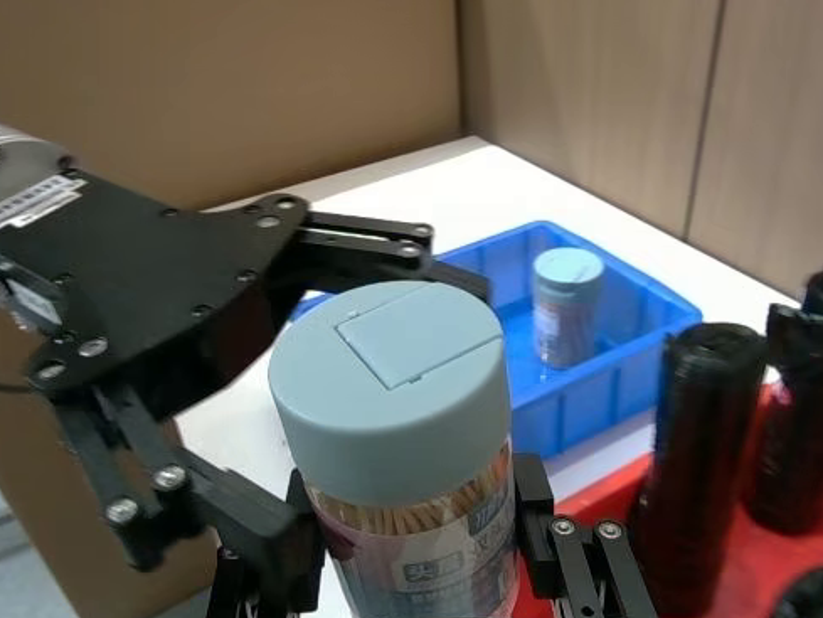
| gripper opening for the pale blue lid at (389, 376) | 43 mm |
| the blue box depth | 413 mm |
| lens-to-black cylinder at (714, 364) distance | 262 mm |
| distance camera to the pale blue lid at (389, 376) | 123 mm |
